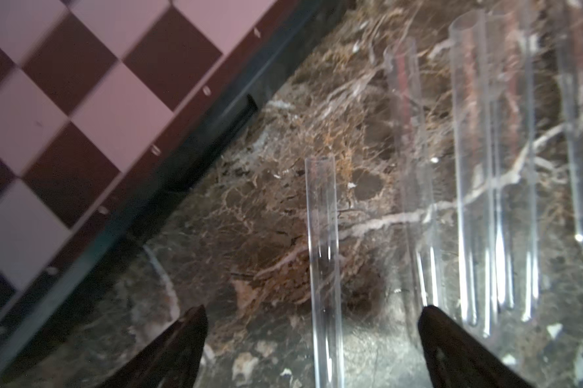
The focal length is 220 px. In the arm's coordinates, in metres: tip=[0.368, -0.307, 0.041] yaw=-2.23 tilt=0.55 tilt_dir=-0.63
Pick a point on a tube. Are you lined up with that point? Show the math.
Tube: pixel (318, 165)
Going straight down, the gripper lands at: (310, 295)
Offset right in the image ~ 0.004 m
Offset up in the image ~ 0.065 m
Image right, in the arm's axes = (cos(yaw), sin(yaw)) = (cos(-2.23), sin(-2.23)) = (-0.612, -0.790)
Image up, in the arm's axes = (-sin(yaw), cos(yaw)) = (0.790, -0.612)
Move = offset right * image right + offset up * image up = 0.004 * (-0.612, -0.790) + 0.065 * (0.790, -0.612) = (0.049, -0.043) m
New position = tip + move = (0.368, -0.307) + (0.049, -0.043) = (0.417, -0.350) m
Distance to move = sqrt(0.049**2 + (-0.043)**2) = 0.065 m
Lined up (within 0.02 m)? 0.065 >= 0.02, so no
